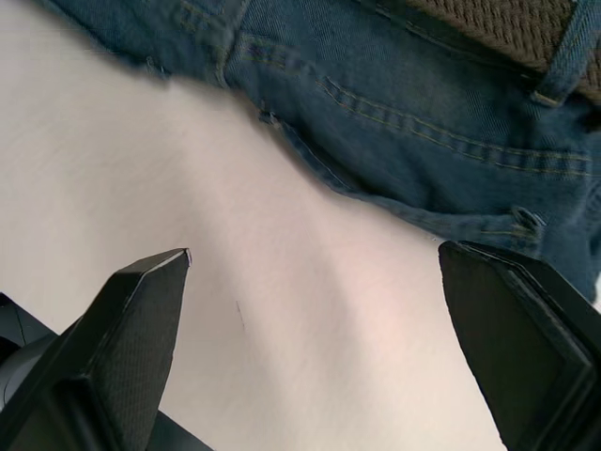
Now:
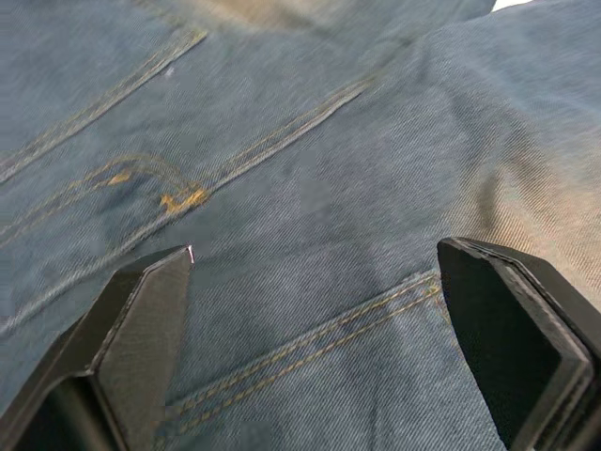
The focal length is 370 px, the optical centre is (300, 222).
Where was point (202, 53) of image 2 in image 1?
out of view
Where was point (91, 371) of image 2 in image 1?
on the gripper
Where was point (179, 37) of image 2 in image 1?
out of view
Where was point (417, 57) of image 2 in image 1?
out of view
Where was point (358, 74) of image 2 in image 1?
out of view
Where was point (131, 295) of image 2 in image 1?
on the gripper
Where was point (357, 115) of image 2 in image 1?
out of view
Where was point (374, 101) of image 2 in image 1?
out of view
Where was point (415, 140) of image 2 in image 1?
out of view
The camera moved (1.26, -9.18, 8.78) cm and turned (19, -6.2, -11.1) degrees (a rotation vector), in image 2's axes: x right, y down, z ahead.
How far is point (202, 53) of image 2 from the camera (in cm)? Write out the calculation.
In image 1: out of view, so can't triangulate
Depth by eye ≈ 25.6 cm
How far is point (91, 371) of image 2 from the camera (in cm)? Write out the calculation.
In image 1: it moves with the camera, so can't triangulate
Depth by eye ≈ 5.7 cm
